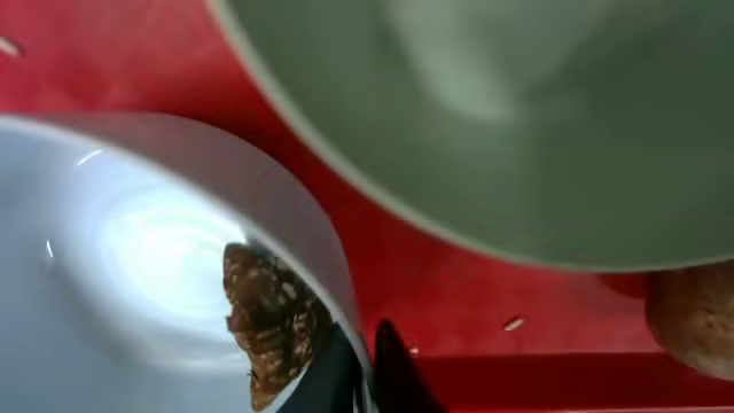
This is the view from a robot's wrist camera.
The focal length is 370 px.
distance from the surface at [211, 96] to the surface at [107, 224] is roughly 52 mm
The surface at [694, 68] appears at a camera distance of 87 mm.
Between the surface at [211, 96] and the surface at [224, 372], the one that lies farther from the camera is the surface at [224, 372].
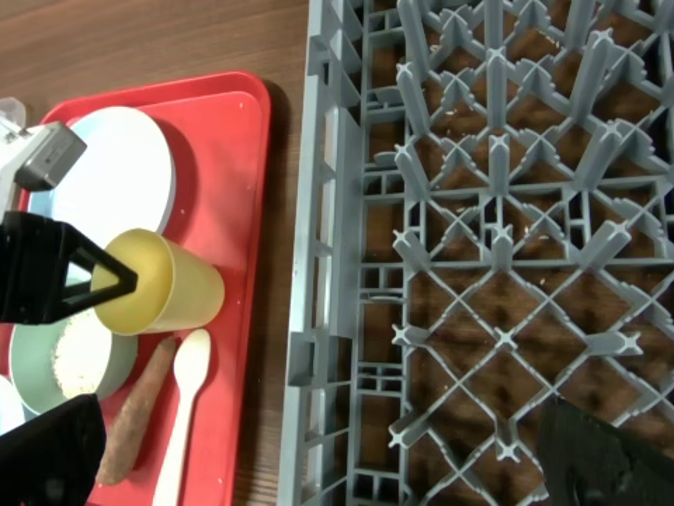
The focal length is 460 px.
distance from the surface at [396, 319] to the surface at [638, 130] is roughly 193 mm
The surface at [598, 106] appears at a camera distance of 318 mm.
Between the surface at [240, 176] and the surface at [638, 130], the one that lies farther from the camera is the surface at [240, 176].
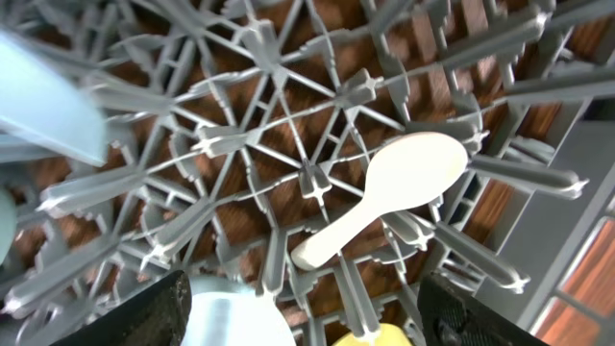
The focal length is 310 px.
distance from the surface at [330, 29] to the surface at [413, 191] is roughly 128 mm
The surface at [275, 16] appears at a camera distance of 205 mm.
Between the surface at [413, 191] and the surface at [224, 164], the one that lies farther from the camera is the surface at [224, 164].
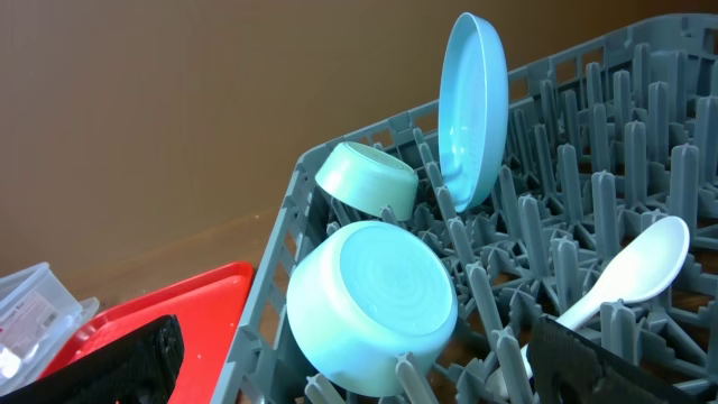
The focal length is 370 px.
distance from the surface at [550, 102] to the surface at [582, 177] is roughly 118 mm
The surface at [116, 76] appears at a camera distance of 564 mm.
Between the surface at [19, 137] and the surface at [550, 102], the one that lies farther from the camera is the surface at [19, 137].
